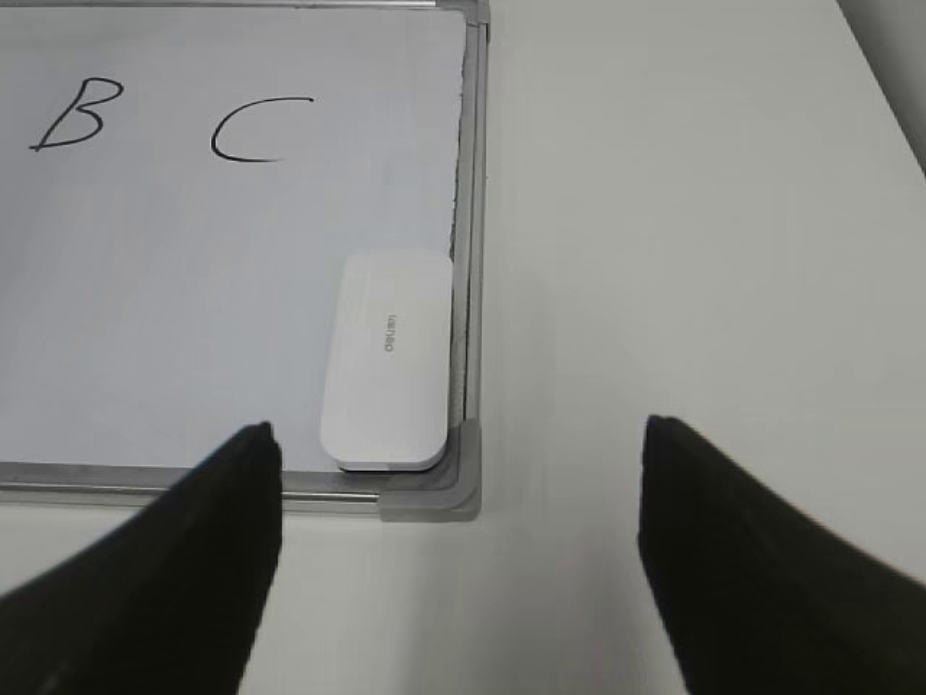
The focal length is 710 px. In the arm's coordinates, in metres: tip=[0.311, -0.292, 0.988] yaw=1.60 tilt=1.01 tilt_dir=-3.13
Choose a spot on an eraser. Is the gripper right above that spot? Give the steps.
Eraser: pixel (388, 361)
Where the gripper would land: (445, 659)
Error right in the image: about -0.028 m
Error up in the image: about 0.132 m
Image right, in the arm's axes = (cos(yaw), sin(yaw)) = (cos(1.60), sin(1.60)) = (-0.029, 1.000)
Image up, in the arm's axes = (-sin(yaw), cos(yaw)) = (-1.000, -0.029)
Move = error right * image right + error up * image up = -0.028 * (-0.029, 1.000) + 0.132 * (-1.000, -0.029) = (-0.131, -0.032) m
Target = tip + move = (0.311, -0.292) + (-0.131, -0.032) = (0.180, -0.324) m
Distance to move = sqrt((-0.131)^2 + (-0.032)^2) = 0.135 m
Lined up (within 0.02 m)? 0.135 >= 0.02, so no
